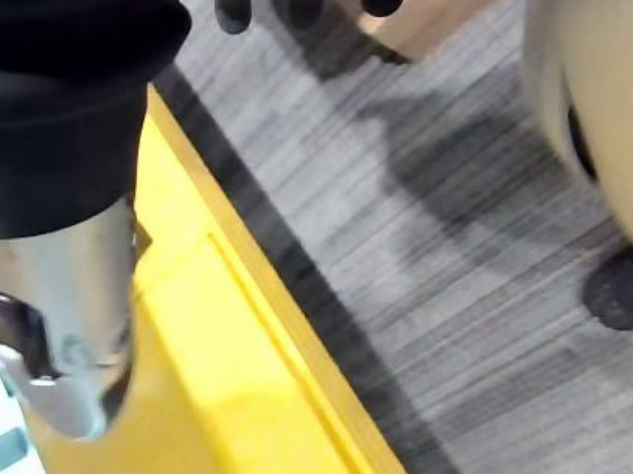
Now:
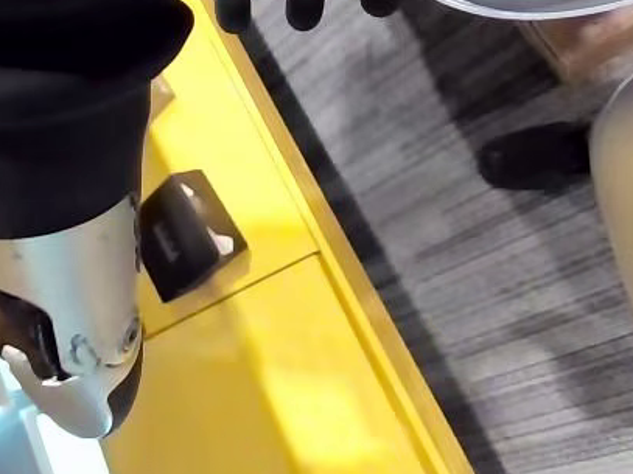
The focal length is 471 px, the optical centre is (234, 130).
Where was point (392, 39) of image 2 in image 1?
[280, 48]
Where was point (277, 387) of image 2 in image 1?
[183, 370]
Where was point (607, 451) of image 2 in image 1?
[516, 401]
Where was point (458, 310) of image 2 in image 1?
[367, 286]
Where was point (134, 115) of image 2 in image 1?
on the gripper
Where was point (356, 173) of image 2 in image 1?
[267, 173]
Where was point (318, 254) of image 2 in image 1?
[207, 236]
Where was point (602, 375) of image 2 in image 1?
[497, 325]
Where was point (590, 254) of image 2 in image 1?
[465, 211]
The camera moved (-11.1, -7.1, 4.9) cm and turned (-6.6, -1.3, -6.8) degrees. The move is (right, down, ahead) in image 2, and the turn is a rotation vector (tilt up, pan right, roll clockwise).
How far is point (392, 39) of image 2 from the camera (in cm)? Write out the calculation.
Same point in image 1: (280, 48)
Lens distortion: small
With the camera's turn undone = (280, 48) rotated by (6.6, 1.3, 6.8) degrees = (305, -3)
Parallax in x = 305 - 392 = -87 px
Pixels from centre = 305 - 234 = 71 px
Depth = (focal length * move right - pixels from centre * move ahead) / parallax = (471 * (-11.1) - 71 * 4.9) / (-87) = (-5228.1 - 347.9) / (-87) = -5576 / (-87) = 64.1 cm
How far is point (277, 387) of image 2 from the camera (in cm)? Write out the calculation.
Same point in image 1: (183, 370)
Lens distortion: small
With the camera's turn undone = (183, 370) rotated by (6.6, 1.3, 6.8) degrees = (172, 298)
Parallax in x = 172 - 277 = -105 px
Pixels from centre = 172 - 234 = -62 px
Depth = (focal length * move right - pixels from centre * move ahead) / parallax = (471 * (-11.1) - (-62) * 4.9) / (-105) = (-5228.1 - (-303.8)) / (-105) = -4924.3 / (-105) = 46.9 cm
